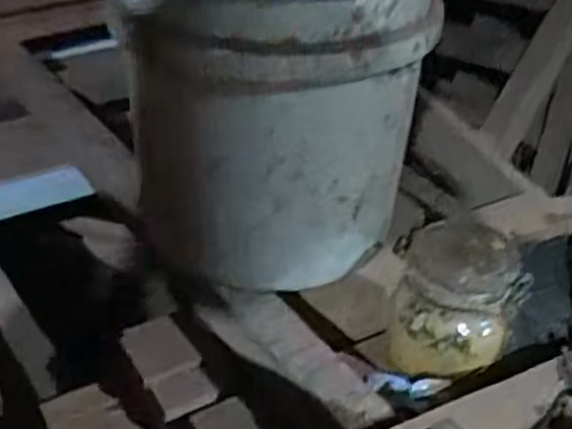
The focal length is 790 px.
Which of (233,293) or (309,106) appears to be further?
(233,293)

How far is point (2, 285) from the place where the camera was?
107.6 cm

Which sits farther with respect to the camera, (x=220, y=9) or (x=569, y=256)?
(x=569, y=256)

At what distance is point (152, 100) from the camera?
2.288ft

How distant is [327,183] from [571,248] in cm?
24.0

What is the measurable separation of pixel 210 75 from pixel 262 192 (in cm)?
10.8

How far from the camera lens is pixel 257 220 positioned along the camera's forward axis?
681mm

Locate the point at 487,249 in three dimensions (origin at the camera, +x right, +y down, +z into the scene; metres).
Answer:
(0.176, 0.031, 0.697)

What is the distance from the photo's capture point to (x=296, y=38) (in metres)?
0.59

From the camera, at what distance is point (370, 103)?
63.6 cm

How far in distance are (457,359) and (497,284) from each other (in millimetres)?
76

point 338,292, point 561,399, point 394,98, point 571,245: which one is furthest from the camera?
point 338,292

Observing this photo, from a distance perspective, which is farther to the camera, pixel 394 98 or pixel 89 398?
pixel 89 398

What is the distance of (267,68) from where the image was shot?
0.59 metres

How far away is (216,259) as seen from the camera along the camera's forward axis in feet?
2.40

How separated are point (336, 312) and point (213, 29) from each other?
0.38 meters

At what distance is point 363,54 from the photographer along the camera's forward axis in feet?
1.96

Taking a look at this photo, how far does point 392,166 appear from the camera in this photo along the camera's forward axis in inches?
27.38

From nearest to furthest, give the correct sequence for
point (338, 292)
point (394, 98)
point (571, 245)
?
1. point (394, 98)
2. point (571, 245)
3. point (338, 292)

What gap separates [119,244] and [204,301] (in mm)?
758

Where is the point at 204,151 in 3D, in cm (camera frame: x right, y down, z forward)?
(-6.8, -5.2, 65.6)

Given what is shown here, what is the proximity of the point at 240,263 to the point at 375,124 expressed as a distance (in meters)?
0.18

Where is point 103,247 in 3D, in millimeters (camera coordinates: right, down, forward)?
(-345, 63, 1499)
